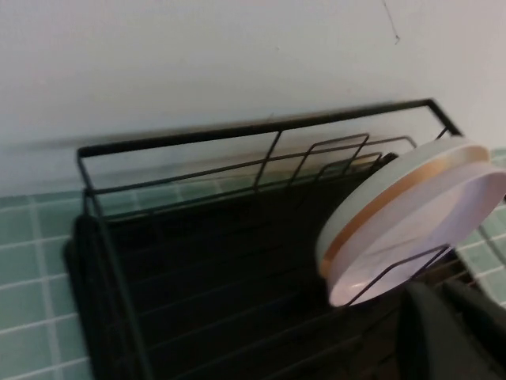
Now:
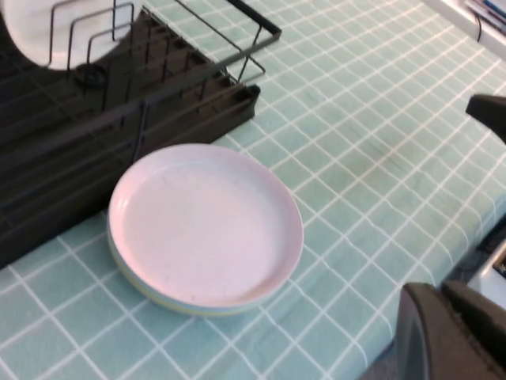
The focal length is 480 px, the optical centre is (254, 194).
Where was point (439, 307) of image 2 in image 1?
on the gripper
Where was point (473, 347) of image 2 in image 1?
on the gripper
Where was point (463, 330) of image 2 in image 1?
on the gripper
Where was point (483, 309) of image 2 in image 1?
on the gripper
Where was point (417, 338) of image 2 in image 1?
on the gripper
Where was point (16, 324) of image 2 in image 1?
out of view
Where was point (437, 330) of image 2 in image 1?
on the gripper
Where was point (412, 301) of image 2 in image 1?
on the gripper
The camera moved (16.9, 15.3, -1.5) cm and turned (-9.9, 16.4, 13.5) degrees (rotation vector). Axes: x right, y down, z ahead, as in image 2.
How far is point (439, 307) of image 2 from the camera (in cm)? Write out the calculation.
In image 1: it moves with the camera, so can't triangulate
Depth ~ 9.8 cm
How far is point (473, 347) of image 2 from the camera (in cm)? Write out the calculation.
In image 1: it moves with the camera, so can't triangulate
Depth ~ 8.5 cm
